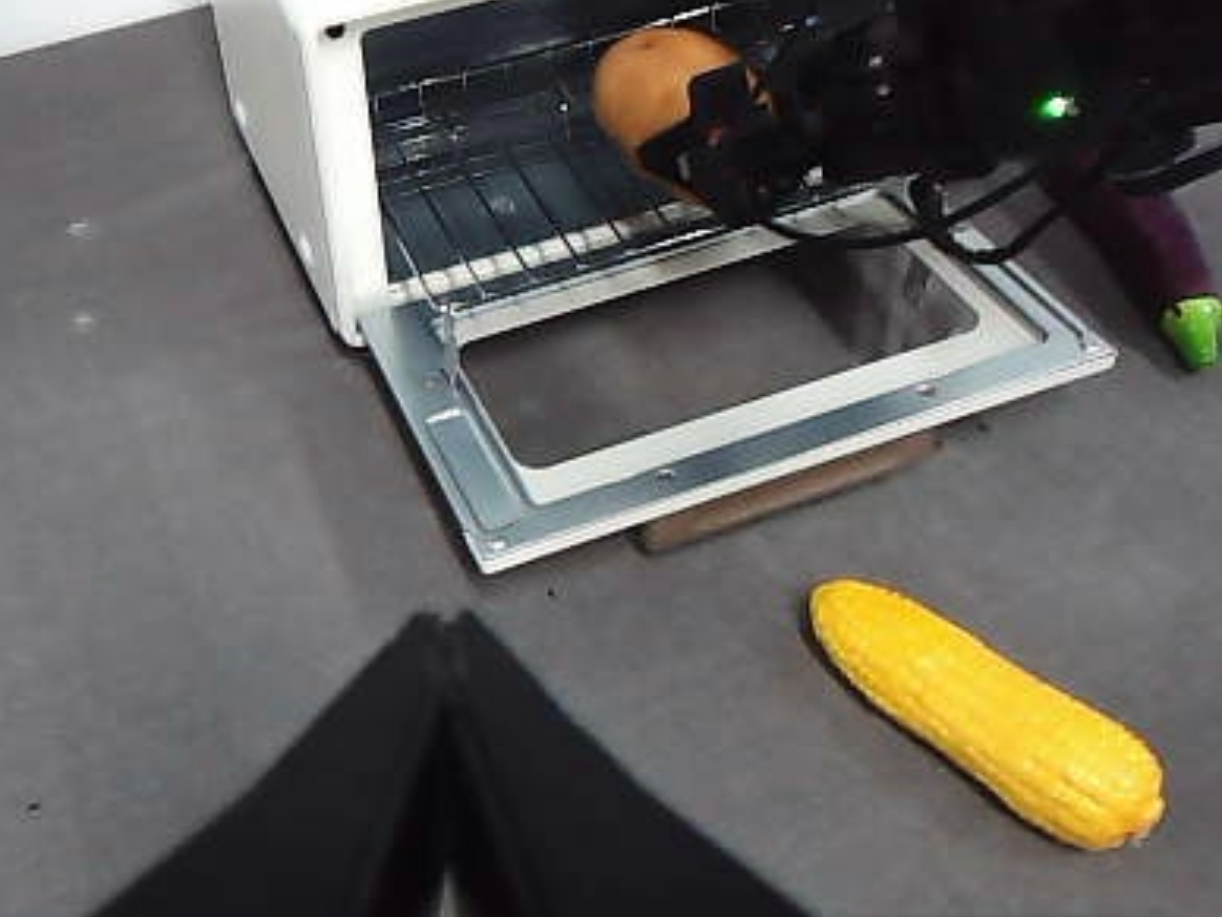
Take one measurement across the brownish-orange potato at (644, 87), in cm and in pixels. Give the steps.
Real span: about 6.0 cm
Edge pixels: (605, 130), (694, 32)
Span in pixels = sqrt((694 - 605)^2 + (130 - 32)^2) = 132 px
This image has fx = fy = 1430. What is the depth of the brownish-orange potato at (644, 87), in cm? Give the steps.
Depth = focal length * real span / span in pixels = 1430 * 6.0 / 132 = 65.0 cm
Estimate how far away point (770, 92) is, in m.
0.548
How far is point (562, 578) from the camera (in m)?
0.598
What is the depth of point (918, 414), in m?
0.582
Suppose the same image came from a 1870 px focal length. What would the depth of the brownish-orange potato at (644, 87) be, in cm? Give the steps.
Depth = focal length * real span / span in pixels = 1870 * 6.0 / 132 = 85.0 cm
